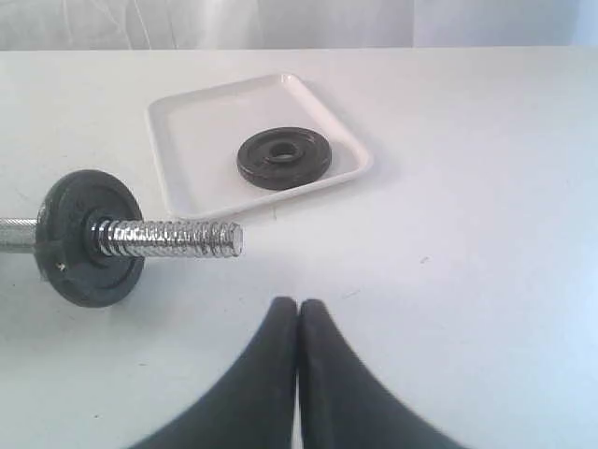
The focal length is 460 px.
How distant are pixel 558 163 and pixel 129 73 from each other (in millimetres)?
544

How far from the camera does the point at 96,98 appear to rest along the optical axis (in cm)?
59.1

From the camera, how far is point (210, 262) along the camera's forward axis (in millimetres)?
343

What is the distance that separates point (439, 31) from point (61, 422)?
2.223 ft

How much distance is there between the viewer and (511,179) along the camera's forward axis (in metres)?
0.39

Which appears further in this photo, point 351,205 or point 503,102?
point 503,102

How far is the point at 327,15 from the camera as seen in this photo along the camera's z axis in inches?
27.79

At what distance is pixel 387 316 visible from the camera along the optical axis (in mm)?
288

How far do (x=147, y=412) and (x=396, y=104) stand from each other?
15.34 inches

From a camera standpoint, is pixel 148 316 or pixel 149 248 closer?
pixel 149 248

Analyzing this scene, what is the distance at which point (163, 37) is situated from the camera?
769 millimetres

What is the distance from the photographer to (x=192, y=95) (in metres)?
0.56

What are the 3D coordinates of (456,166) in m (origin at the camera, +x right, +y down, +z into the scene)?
(0.139, -0.035, 0.406)

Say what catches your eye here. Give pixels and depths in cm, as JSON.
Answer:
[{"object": "tray", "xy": [197, 140], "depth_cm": 48.5}, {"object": "black plate", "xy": [282, 157], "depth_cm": 43.7}]

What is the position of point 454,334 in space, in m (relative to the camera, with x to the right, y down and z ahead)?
(0.092, 0.076, 0.274)

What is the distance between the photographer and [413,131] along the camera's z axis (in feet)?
1.51

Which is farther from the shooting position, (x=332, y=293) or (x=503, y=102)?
(x=503, y=102)

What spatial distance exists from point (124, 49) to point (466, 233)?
676 mm
